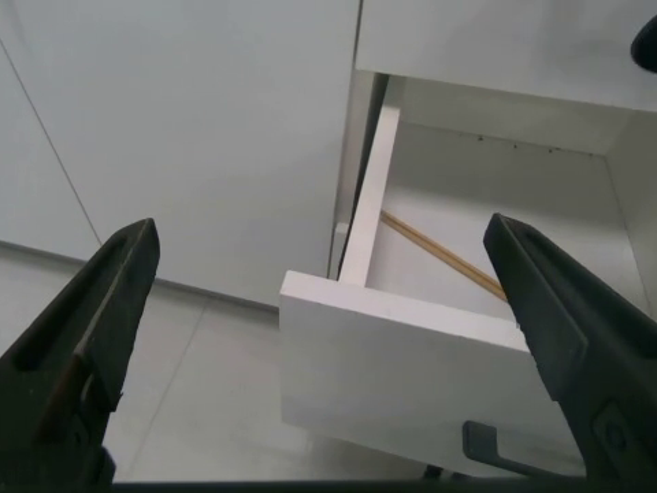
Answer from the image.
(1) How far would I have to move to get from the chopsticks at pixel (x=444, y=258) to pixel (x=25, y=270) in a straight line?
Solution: I'd say 755 millimeters.
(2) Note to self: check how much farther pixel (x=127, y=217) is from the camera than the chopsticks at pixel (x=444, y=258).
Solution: Around 94 millimeters, I think.
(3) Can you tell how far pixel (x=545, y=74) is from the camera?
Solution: That's 362 millimeters.
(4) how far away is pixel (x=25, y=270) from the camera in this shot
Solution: It's 779 millimeters away.
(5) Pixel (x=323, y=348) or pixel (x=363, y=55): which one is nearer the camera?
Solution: Pixel (x=323, y=348) sits closer.
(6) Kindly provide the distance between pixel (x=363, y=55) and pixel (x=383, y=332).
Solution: Approximately 242 millimeters.
